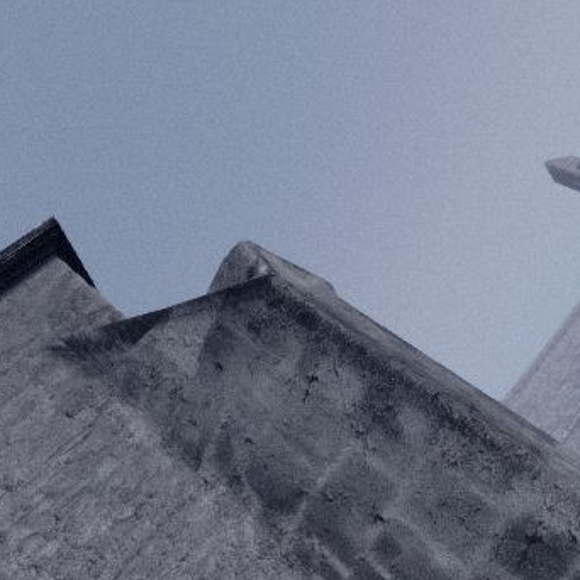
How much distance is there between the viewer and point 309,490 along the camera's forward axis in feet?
10.2

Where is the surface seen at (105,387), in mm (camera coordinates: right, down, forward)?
(-1396, 745, 4037)

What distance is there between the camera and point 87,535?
3.37 meters

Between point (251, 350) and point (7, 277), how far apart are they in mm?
2742

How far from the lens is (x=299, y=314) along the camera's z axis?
316cm

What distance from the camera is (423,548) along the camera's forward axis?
2730mm

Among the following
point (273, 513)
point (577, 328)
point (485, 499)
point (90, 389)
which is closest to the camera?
point (485, 499)

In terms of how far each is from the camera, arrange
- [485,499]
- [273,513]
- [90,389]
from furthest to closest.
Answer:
[90,389], [273,513], [485,499]

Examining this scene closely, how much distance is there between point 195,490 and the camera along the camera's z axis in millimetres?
3479

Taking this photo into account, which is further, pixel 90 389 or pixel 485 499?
pixel 90 389

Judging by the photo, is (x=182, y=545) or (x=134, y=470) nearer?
(x=182, y=545)

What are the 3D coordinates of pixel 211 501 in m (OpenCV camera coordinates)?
(-0.51, 1.36, 3.43)

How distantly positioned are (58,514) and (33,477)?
14.1 inches

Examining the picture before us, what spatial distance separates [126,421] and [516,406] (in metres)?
54.3

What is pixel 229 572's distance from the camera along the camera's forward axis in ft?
10.3

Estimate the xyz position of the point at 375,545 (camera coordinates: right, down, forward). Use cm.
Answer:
(45, 137, 287)

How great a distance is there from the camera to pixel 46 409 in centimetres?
397

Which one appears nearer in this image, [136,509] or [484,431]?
[484,431]

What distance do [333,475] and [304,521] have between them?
361mm

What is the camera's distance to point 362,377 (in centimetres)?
294

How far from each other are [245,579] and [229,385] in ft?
3.72

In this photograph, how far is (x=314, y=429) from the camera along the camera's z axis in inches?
122

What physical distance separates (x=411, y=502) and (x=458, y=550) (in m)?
0.30
